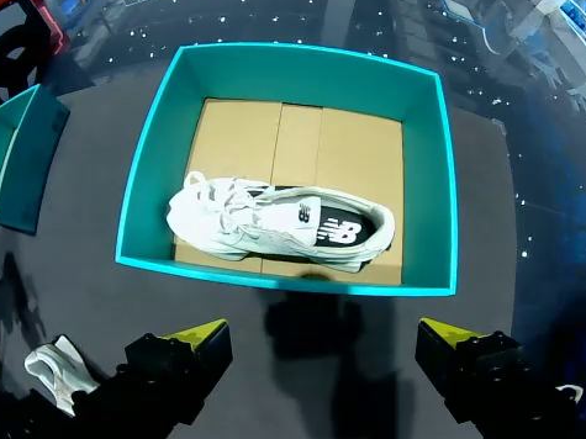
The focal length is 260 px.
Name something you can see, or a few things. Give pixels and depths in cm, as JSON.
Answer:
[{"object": "white shoe", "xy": [275, 226], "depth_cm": 28.3}]

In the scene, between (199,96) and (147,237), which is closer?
(147,237)

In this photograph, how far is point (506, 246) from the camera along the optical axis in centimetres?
38.3

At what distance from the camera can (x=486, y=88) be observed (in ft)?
1.500

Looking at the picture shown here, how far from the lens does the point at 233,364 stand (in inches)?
13.56

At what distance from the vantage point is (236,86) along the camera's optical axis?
0.383 metres

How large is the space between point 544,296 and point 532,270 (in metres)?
0.087

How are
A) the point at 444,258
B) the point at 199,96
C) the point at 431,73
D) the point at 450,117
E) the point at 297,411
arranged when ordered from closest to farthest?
the point at 444,258 → the point at 431,73 → the point at 297,411 → the point at 199,96 → the point at 450,117

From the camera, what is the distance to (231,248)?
12.19 inches

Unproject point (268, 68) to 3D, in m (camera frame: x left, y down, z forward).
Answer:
(0.041, -0.219, 0.335)

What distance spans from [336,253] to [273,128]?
0.237m

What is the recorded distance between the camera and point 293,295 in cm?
36.7

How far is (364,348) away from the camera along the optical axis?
35.1 centimetres

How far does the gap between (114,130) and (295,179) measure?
39.4 centimetres

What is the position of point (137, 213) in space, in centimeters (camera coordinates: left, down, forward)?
(18.4, -0.8, 27.0)

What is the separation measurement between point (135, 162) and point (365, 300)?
362mm

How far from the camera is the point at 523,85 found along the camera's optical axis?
0.475 metres

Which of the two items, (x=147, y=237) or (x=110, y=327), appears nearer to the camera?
(x=147, y=237)
